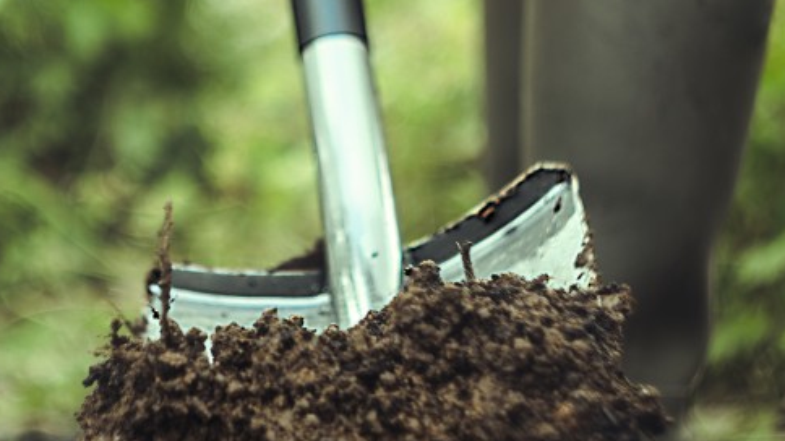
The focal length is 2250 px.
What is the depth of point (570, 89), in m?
1.149
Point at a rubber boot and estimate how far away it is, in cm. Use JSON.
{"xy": [651, 57], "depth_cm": 113.6}
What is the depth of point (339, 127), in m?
1.055
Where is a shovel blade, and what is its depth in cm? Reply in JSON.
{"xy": [458, 252], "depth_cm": 101.4}
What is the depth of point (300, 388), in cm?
90.2
